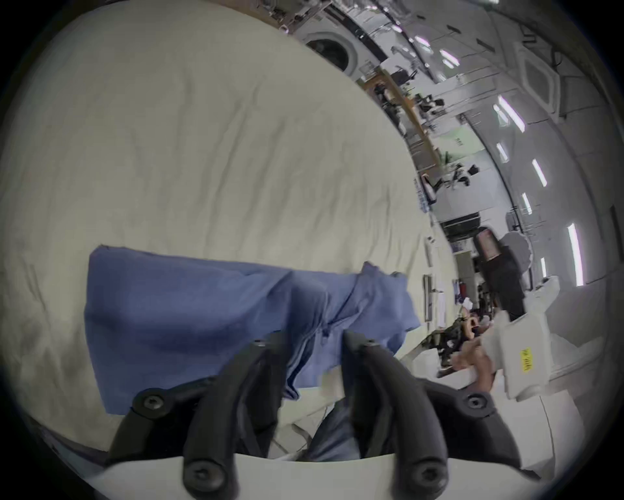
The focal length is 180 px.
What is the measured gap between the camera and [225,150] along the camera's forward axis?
17.5cm

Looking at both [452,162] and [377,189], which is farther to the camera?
[452,162]

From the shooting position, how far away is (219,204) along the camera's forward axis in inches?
6.50

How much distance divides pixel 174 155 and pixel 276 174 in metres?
0.12

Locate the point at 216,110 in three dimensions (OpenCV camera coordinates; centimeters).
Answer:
(-12.0, -17.6, 16.9)

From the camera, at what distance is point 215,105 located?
16.8 centimetres

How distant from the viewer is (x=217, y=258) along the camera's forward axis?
0.15 metres

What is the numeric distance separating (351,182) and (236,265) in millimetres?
276

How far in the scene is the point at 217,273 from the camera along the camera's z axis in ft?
0.47

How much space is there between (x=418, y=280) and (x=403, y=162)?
565 millimetres

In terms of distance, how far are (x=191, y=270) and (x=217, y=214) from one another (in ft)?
0.20

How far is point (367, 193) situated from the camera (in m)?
0.38

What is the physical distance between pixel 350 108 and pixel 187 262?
24.23 inches

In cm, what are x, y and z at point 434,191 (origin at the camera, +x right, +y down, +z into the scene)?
(281.1, -135.6, 353.5)

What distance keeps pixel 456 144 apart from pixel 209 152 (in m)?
5.82

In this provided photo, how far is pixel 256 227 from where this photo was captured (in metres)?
0.19

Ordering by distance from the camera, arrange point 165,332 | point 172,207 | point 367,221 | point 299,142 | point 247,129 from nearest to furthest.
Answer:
point 165,332 < point 172,207 < point 247,129 < point 299,142 < point 367,221

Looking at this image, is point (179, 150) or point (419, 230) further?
point (419, 230)

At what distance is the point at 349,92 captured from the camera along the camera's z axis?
539 mm

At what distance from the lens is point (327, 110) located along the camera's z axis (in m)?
0.36

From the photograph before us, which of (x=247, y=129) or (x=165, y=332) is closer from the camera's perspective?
(x=165, y=332)

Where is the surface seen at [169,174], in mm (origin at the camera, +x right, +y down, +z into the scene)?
(-134, -71, 131)

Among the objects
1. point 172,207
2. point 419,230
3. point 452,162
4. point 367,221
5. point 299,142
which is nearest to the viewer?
point 172,207
